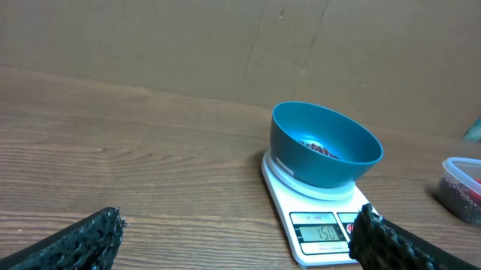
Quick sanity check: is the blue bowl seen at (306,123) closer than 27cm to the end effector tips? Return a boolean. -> false
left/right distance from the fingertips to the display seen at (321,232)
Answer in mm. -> right: 100mm
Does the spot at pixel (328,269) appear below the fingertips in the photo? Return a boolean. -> true
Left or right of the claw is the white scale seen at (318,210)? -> right
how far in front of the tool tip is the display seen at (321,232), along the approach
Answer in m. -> 0.148m
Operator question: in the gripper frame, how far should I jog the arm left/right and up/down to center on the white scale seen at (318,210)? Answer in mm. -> right: 104mm, then down: 162mm
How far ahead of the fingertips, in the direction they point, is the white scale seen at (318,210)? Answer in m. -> 0.179m
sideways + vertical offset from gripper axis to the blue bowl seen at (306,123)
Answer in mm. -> right: 117mm, then down: 101mm
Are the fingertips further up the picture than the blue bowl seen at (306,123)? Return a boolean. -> false
